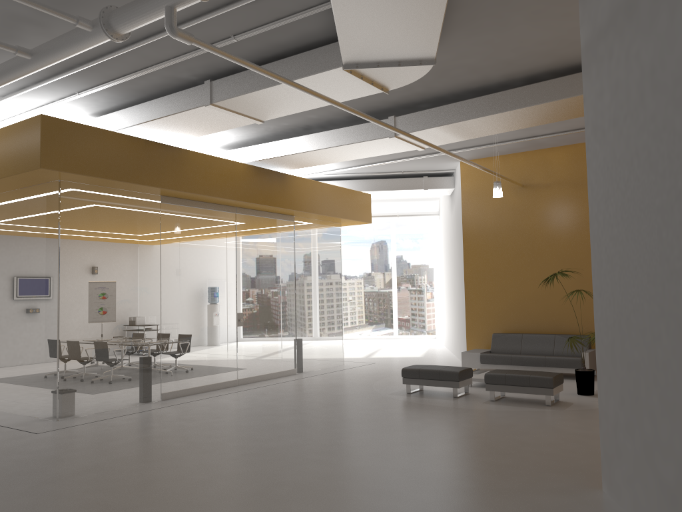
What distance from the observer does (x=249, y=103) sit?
7618mm

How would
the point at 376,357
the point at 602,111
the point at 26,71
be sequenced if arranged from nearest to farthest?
the point at 602,111
the point at 26,71
the point at 376,357

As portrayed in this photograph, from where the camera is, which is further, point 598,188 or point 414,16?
point 414,16

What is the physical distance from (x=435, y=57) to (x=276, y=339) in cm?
703

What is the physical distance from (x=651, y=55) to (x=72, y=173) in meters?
6.86

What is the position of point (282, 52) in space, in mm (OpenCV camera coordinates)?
(-692, -2414, 7009)

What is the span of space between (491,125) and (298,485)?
589cm

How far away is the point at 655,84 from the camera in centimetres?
366

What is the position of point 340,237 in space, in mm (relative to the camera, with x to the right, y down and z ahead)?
(-8, -427, 13782)

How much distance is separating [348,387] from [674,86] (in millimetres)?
7875

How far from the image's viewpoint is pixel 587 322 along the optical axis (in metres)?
11.5

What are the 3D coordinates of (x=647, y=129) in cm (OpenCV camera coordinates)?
(197, -81, 378)

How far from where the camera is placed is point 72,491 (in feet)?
16.5

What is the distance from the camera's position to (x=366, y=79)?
22.5ft

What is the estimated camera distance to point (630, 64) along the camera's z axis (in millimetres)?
4021

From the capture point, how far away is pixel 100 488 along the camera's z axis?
16.7 feet

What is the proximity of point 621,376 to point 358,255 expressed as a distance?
1701 centimetres

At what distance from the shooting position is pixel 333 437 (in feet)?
22.0

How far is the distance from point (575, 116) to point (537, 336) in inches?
190

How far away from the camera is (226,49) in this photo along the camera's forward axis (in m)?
6.90

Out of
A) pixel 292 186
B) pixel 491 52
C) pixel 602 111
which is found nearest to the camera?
pixel 602 111

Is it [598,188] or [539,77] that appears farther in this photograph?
[539,77]
